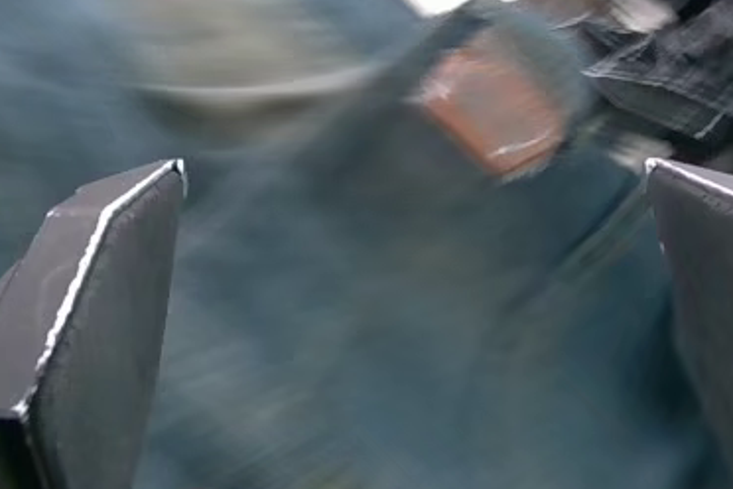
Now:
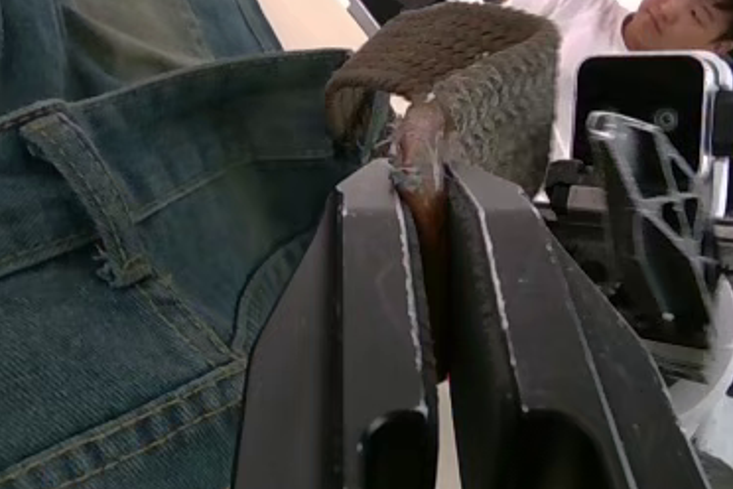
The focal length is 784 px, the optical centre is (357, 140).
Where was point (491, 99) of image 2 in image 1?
moved
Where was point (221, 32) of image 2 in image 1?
[350, 26]
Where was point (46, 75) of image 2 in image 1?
hidden
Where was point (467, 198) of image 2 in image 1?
on the gripper
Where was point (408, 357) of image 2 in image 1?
on the gripper
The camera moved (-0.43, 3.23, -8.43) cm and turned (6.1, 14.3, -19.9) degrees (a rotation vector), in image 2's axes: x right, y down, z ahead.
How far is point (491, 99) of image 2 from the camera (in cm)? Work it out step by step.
Match in image 1: it moved, so can't triangulate
Depth ≈ 13.3 cm
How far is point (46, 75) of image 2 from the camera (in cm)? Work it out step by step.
Match in image 1: hidden, so can't triangulate
Depth ≈ 28.1 cm
